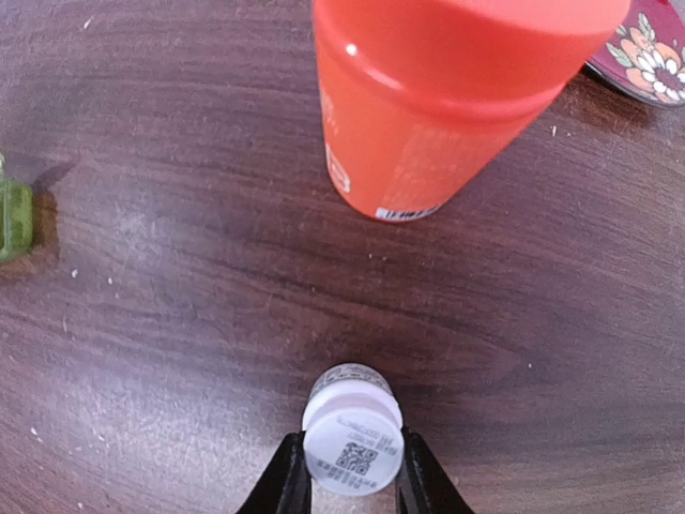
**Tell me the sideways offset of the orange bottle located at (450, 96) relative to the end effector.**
13mm to the right

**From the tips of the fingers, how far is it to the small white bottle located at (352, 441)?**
17mm

